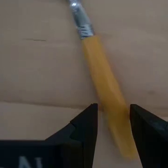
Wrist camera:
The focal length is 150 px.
How far ahead of the fingertips, along the gripper's axis, is the spoon near (x=103, y=80)? Roughly is fine.
8 mm
With depth held fixed, what translation aligns the gripper with the spoon near (x=103, y=80)?
(A) 9 mm left, 21 mm up (B) 9 mm left, 21 mm down
(A) 9 mm left, 21 mm up
